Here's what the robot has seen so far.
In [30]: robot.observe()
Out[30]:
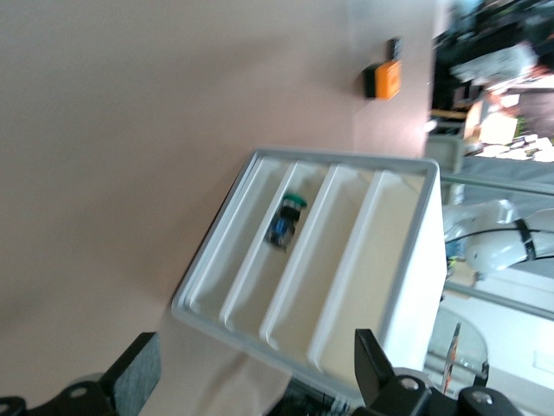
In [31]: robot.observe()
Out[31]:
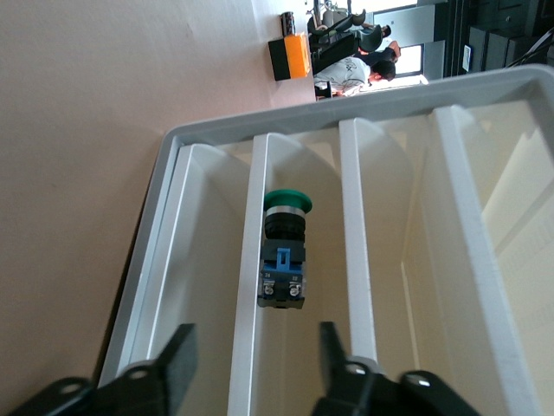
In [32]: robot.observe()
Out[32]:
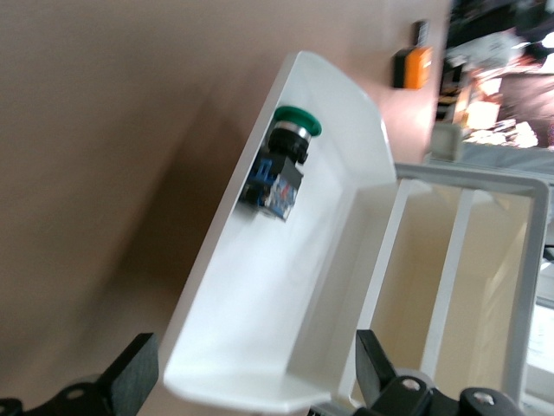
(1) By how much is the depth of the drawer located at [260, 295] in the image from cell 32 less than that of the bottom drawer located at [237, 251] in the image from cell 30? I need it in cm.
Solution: 18.9 cm
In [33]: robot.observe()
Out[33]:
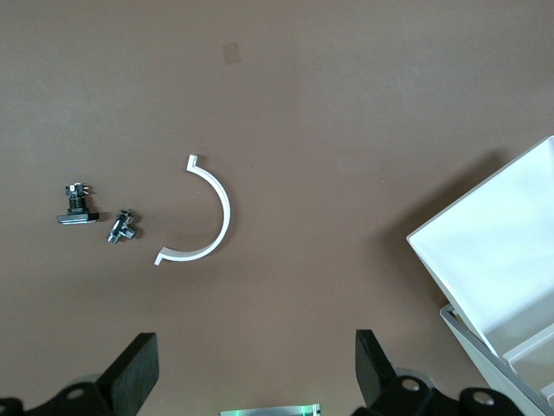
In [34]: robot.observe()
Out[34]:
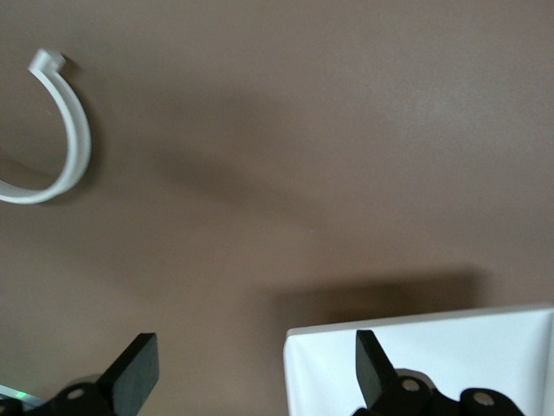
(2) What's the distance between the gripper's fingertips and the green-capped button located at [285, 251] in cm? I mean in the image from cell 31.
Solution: 6.4 cm
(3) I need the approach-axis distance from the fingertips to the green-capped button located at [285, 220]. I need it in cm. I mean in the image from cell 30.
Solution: 31.2 cm
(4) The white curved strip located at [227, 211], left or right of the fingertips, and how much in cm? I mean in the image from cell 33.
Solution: left 7.6 cm
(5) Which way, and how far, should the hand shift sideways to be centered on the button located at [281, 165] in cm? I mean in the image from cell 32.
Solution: right 1.2 cm
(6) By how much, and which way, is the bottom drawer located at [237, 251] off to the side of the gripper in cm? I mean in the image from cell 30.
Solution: left 5.1 cm
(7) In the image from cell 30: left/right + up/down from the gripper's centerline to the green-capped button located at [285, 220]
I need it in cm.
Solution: right 1.7 cm; up 2.3 cm
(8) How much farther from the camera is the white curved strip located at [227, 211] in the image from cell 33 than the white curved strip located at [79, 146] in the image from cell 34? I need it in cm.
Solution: 20.1 cm
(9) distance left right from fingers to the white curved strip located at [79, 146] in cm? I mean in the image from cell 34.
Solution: left 19.8 cm
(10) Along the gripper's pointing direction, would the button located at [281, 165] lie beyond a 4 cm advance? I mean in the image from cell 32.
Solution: yes
